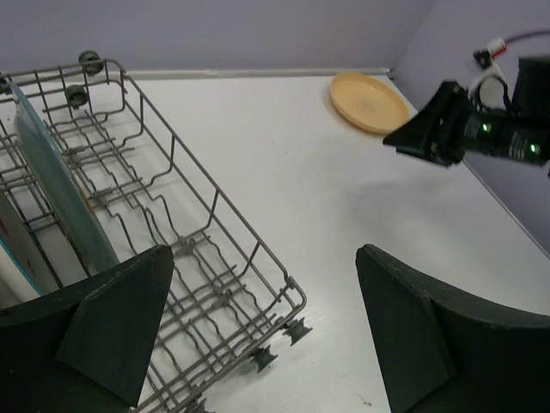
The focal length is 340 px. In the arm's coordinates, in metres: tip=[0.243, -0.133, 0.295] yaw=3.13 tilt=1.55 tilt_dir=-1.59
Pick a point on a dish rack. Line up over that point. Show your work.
Dish rack: at (234, 296)
Spot straight below the gripper: (199, 380)
Error right in the image ≈ 0.031 m
Error up in the image ≈ 0.101 m
Image right, in the arm's axes = (cos(yaw), sin(yaw)) = (cos(3.13), sin(3.13)) = (-1.000, 0.012)
Image up, in the arm's axes = (-sin(yaw), cos(yaw)) = (-0.012, -1.000)
Move = error right · image right + error up · image up = 0.031 · (-1.000, 0.012) + 0.101 · (-0.012, -1.000) = (-0.032, -0.101) m
New position = tip + move = (0.243, -0.133) + (-0.032, -0.101) = (0.211, -0.234) m
Distance to move = √((-0.032)² + (-0.101)²) = 0.106 m
Lined up before moving (within 0.02 m)? 0.106 ≥ 0.02, so no
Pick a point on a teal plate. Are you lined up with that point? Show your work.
Teal plate: at (37, 145)
Spot straight below the gripper: (199, 380)
Error right in the image ≈ -0.158 m
Error up in the image ≈ 0.118 m
Image right, in the arm's axes = (cos(yaw), sin(yaw)) = (cos(3.13), sin(3.13)) = (-1.000, 0.012)
Image up, in the arm's axes = (-sin(yaw), cos(yaw)) = (-0.012, -1.000)
Move = error right · image right + error up · image up = -0.158 · (-1.000, 0.012) + 0.118 · (-0.012, -1.000) = (0.157, -0.120) m
New position = tip + move = (0.243, -0.133) + (0.157, -0.120) = (0.400, -0.253) m
Distance to move = √(0.157² + (-0.120)²) = 0.198 m
Lined up (within 0.02 m)? 0.198 ≥ 0.02, so no
